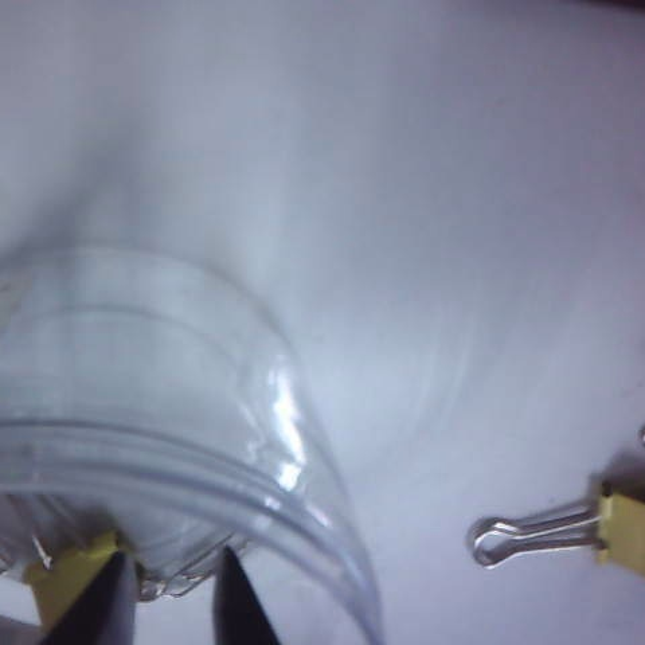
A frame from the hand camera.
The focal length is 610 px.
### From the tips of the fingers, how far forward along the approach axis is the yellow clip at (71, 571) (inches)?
1.5 in

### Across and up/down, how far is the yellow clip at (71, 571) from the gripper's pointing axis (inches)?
Left by 1.2 in, down by 1.8 in

